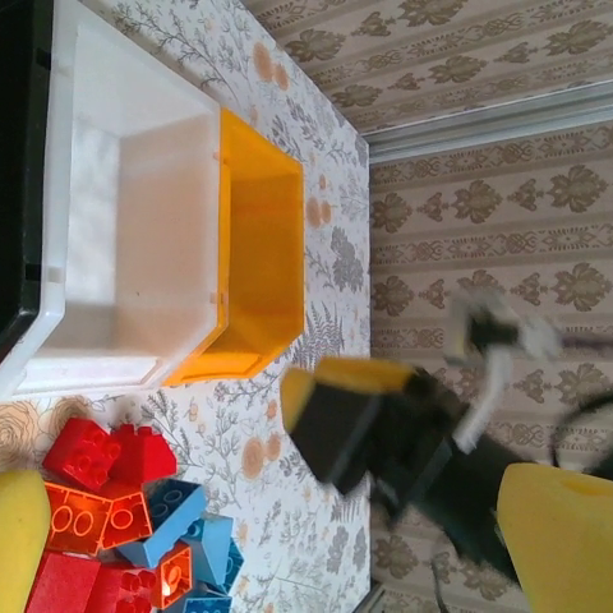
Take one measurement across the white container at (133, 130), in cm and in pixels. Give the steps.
Real span ≈ 18.1 cm
Edges: (88, 392), (156, 60)
Apparent span = √((156 - 88)² + (392 - 60)²) = 339 px
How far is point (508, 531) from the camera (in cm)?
9.1
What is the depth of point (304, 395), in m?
0.267
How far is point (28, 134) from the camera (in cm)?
19.7
